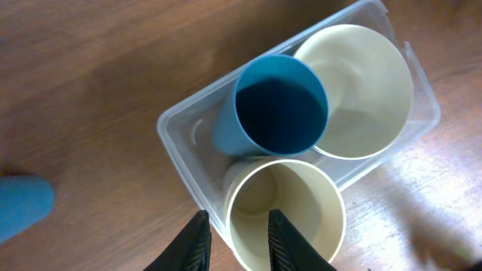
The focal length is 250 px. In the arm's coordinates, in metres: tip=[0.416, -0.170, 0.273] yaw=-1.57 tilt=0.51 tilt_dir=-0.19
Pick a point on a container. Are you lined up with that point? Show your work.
Container: at (367, 13)
Spot straight below the gripper: (220, 166)
Offset right in the picture ≈ 0.181 m
Offset up in the picture ≈ 0.203 m
Picture right, in the arm's axes = (cos(yaw), sin(yaw)) = (cos(-1.57), sin(-1.57)) = (0.001, -1.000)
Picture up, in the arm's axes = (-sin(yaw), cos(yaw)) = (1.000, 0.001)
Move = offset right × picture right + offset up × picture up = 0.181 × (0.001, -1.000) + 0.203 × (1.000, 0.001) = (0.203, -0.181) m
New position = tip + move = (0.416, -0.170) + (0.203, -0.181) = (0.619, -0.351) m
Length of the move = √(0.203² + (-0.181)²) = 0.272 m
Lined up (within 0.02 m)? 0.272 ≥ 0.02, so no
